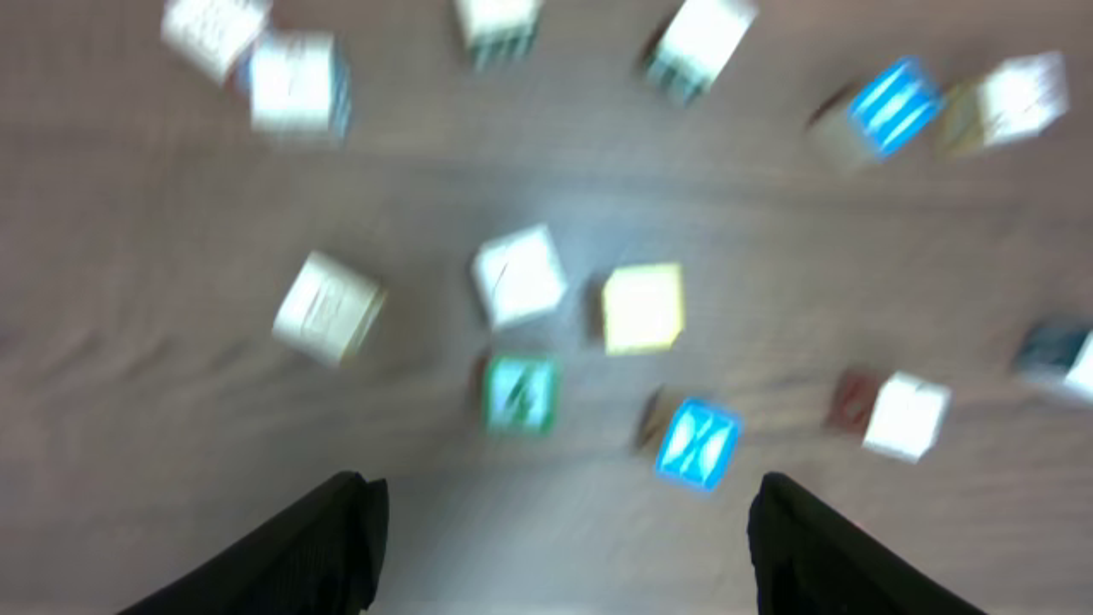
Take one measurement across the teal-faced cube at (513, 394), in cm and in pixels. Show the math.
Real size ≈ 3.1 cm
Edges: (484, 394), (557, 394)
Size in pixels = 557 - 484 = 73 px
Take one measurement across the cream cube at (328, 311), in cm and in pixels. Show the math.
Real size ≈ 3.4 cm
Edges: (289, 290), (366, 332)
Size in pixels = √((366 - 289)² + (332 - 290)²) = 88 px
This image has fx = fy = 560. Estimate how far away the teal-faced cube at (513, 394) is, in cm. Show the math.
Distance = focal length × real size / size in pixels = 560 × 3.1 / 73 = 23.8 cm
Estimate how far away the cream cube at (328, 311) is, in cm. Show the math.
Distance = focal length × real size / size in pixels = 560 × 3.4 / 88 = 21.6 cm
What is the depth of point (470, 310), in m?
0.261
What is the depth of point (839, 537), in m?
0.070
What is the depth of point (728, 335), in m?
0.276
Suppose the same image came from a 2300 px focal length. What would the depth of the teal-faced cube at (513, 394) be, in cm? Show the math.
Distance = focal length × real size / size in pixels = 2300 × 3.1 / 73 = 97.7 cm
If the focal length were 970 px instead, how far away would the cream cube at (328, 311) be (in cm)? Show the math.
Distance = focal length × real size / size in pixels = 970 × 3.4 / 88 = 37.5 cm
